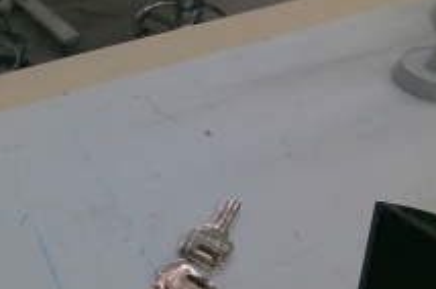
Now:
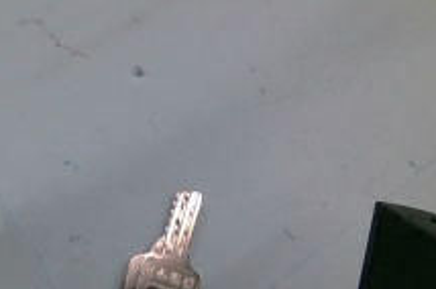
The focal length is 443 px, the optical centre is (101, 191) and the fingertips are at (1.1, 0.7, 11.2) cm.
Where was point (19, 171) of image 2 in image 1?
[122, 174]
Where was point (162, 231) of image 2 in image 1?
[211, 218]
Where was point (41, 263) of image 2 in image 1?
[130, 225]
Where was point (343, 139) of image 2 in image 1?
[342, 188]
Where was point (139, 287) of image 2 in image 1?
[192, 245]
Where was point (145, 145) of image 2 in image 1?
[206, 171]
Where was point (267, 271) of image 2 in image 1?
[280, 252]
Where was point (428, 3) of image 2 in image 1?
[411, 123]
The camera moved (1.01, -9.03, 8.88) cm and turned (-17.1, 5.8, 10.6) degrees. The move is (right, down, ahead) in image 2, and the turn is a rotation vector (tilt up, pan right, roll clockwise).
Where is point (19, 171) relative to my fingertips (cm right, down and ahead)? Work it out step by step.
Same point in image 1: (122, 174)
Lens distortion: small
Corrected for the turn = (122, 174) rotated by (17.1, -5.8, -10.6) degrees = (60, 37)
Parallax in y = 37 - 171 = -134 px
Pixels from centre = 37 - 191 = -154 px
Depth = (focal length * move down - pixels from centre * move ahead) / parallax = (443 * (-9.03) - (-154) * 8.88) / (-134) = (-4000.29 - (-1367.52)) / (-134) = -2632.77 / (-134) = 19.6 cm
Right of the camera = (x - centre x) * depth / focal length = (19 - 101) * 19.6 / 443 = -3.6 cm
Down from the camera = (y - centre y) * depth / focal length = (171 - 191) * 19.6 / 443 = -0.9 cm
From the fingertips = (right, down, depth) - fingertips = (-3.6, -0.9, 19.6) - (1.1, 0.7, 11.2) = (-4.7, -1.6, 8.4) cm
Would the fingertips close on that exact spot? no
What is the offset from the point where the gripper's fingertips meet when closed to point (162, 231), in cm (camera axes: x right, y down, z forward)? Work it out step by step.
Same point in image 1: (211, 218)
Lens distortion: small
Corrected for the turn = (211, 218) rotated by (17.1, -5.8, -10.6) degrees = (158, 68)
Parallax in y = 68 - 231 = -163 px
Pixels from centre = 68 - 191 = -123 px
Depth = (focal length * move down - pixels from centre * move ahead) / parallax = (443 * (-9.03) - (-123) * 8.88) / (-163) = (-4000.29 - (-1092.24)) / (-163) = -2908.05 / (-163) = 17.8 cm
Right of the camera = (x - centre x) * depth / focal length = (162 - 101) * 17.8 / 443 = 2.5 cm
Down from the camera = (y - centre y) * depth / focal length = (231 - 191) * 17.8 / 443 = 1.6 cm
From the fingertips = (right, down, depth) - fingertips = (2.5, 1.6, 17.8) - (1.1, 0.7, 11.2) = (1.4, 0.9, 6.6) cm
Would the fingertips close on that exact spot? no
